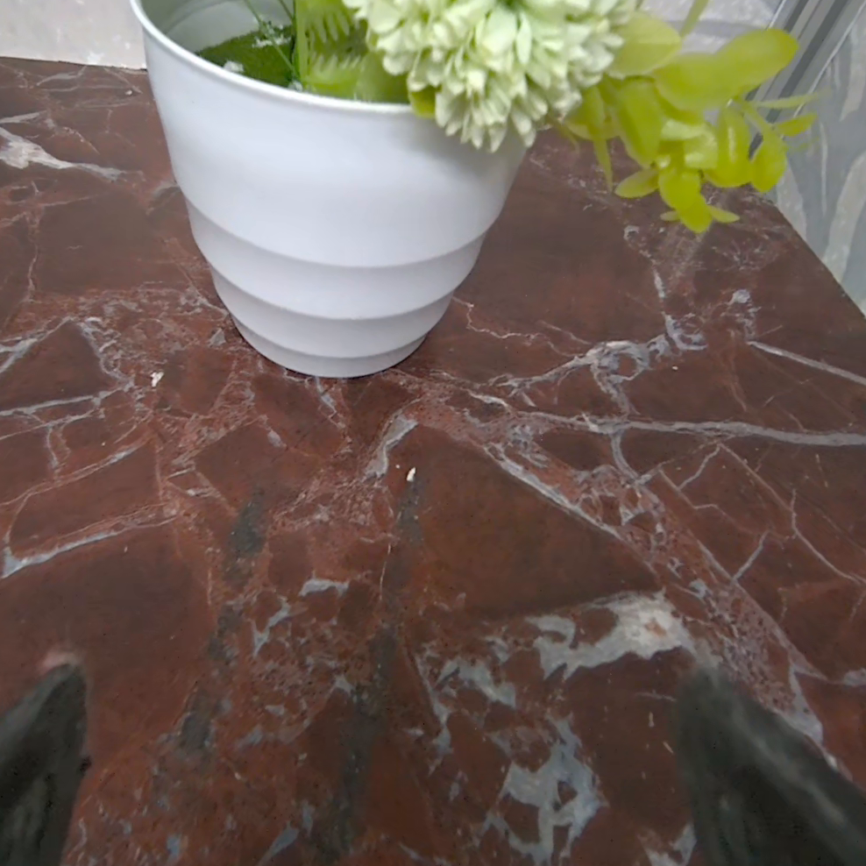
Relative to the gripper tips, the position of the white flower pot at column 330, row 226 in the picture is higher.
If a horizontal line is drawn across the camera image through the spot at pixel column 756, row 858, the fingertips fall above it.
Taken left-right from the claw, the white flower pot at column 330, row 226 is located 1.5 centimeters left.
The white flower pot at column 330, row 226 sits 16.6 centimeters from the camera.
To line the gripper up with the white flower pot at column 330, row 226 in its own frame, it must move 4.4 centimeters up.
